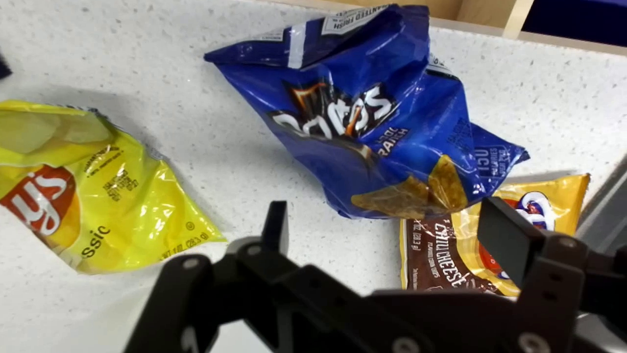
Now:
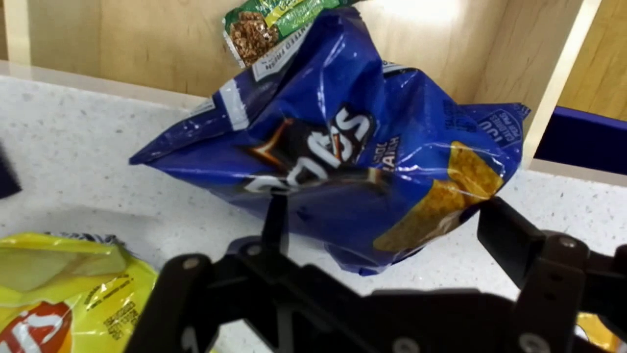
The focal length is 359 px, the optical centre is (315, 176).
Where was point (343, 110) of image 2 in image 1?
moved
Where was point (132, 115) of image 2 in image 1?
out of view
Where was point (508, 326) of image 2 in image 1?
on the gripper
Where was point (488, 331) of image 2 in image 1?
on the gripper
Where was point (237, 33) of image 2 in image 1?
out of view
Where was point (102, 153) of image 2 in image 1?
[75, 31]
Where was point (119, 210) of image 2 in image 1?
[103, 90]
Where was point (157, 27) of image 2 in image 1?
out of view
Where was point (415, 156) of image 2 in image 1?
moved
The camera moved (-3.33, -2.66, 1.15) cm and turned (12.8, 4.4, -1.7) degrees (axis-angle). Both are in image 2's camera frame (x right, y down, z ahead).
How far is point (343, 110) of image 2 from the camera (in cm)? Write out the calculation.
Match in image 1: it moved, so can't triangulate
Depth by eye ≈ 12.3 cm
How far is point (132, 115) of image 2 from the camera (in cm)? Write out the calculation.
Match in image 1: out of view, so can't triangulate
Depth by eye ≈ 18.0 cm
